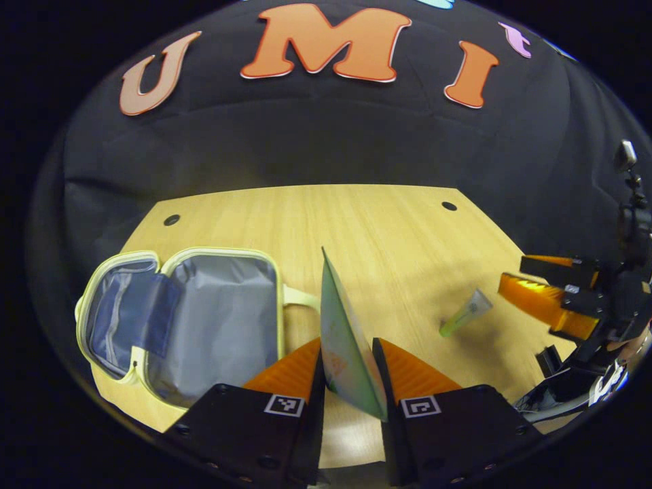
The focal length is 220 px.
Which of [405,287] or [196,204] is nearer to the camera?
[405,287]

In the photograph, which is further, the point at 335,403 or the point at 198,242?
the point at 198,242

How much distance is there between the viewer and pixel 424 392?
63 mm

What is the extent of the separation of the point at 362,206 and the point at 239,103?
0.477 m

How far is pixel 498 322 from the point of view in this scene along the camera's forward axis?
305mm

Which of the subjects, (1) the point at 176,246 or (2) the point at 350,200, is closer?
(1) the point at 176,246

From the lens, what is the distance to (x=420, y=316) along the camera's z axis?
33.3 centimetres

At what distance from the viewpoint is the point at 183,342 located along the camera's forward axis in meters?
0.272

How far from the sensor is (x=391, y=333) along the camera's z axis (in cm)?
31.2

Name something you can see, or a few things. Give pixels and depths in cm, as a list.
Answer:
- flat sachet (346,339): 9.5 cm

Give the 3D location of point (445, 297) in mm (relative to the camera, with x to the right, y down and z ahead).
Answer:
(229, 117, 365)

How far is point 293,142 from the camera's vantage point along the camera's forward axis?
541mm

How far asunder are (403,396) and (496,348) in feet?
1.222

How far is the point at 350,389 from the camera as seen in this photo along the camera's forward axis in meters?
0.079

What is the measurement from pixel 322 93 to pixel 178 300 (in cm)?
61.3

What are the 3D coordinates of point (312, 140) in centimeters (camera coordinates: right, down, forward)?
(-4.6, -33.0, 54.4)

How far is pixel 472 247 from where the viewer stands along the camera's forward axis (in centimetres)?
48.5

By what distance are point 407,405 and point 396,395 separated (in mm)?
11
